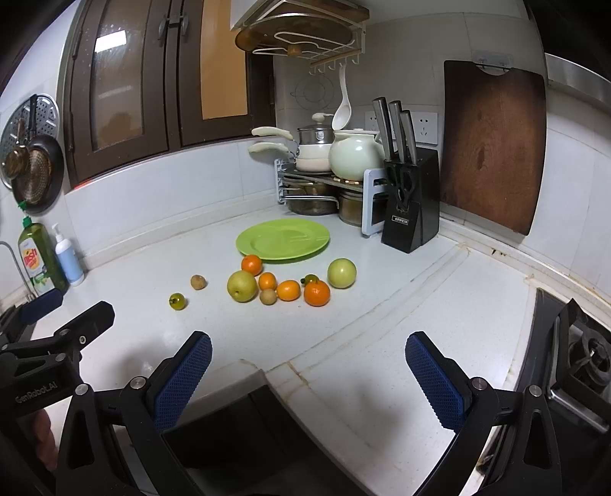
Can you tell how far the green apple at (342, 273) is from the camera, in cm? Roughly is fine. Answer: 38
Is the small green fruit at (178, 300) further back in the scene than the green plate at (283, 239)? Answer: No
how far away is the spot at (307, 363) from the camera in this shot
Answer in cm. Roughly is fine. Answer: 27
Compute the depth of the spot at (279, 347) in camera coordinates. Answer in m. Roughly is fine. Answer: 0.30
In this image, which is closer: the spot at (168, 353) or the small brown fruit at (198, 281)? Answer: spot at (168, 353)
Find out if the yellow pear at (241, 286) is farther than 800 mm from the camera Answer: No
